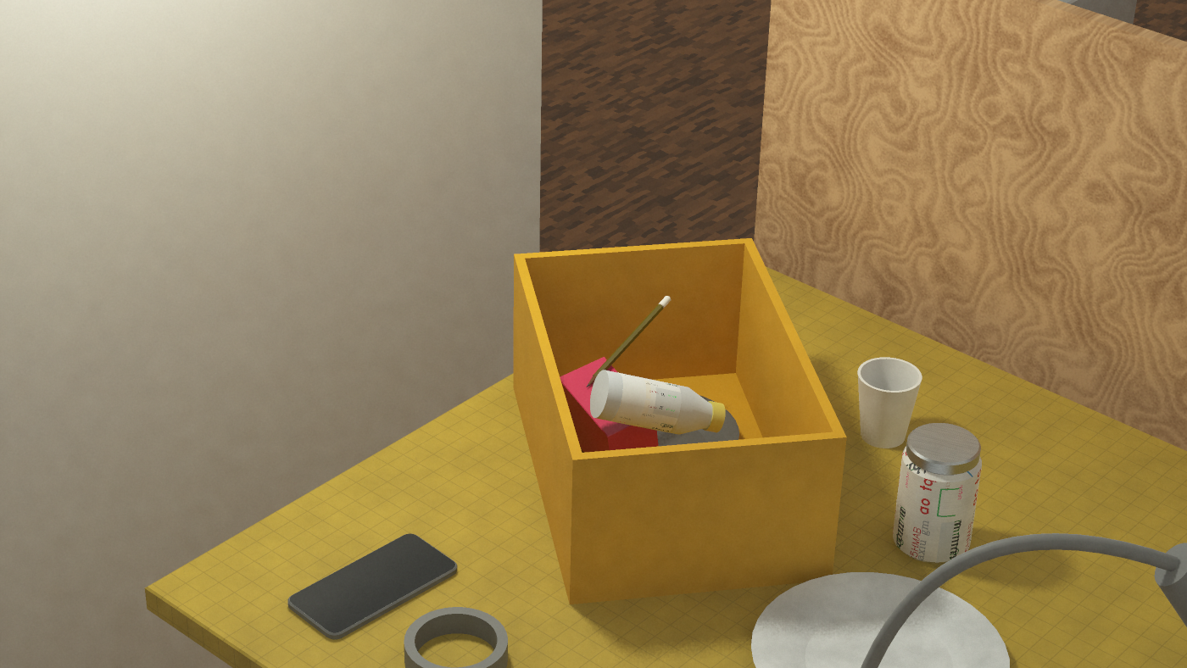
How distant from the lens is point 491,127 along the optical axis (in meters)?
2.738

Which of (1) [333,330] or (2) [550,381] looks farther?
(1) [333,330]

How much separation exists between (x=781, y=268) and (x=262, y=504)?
71.0cm

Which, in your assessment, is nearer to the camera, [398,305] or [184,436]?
[184,436]

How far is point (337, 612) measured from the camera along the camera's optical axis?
204.2 cm

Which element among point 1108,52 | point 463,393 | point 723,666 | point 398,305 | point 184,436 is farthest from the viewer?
point 463,393

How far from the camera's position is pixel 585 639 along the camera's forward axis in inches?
79.91

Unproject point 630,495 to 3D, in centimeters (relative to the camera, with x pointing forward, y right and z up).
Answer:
(201.6, 3.4, -15.1)

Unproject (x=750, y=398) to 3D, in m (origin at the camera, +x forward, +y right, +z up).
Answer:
(2.355, 0.171, -0.071)

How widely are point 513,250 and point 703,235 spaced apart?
1367mm

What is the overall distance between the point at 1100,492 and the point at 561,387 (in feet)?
1.945

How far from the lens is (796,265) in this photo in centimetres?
269.4

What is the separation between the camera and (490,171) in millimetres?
2770

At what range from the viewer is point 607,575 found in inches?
81.16

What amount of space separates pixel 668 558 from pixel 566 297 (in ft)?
1.243

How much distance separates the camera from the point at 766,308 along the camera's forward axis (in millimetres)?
2256

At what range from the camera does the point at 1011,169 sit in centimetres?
241.6
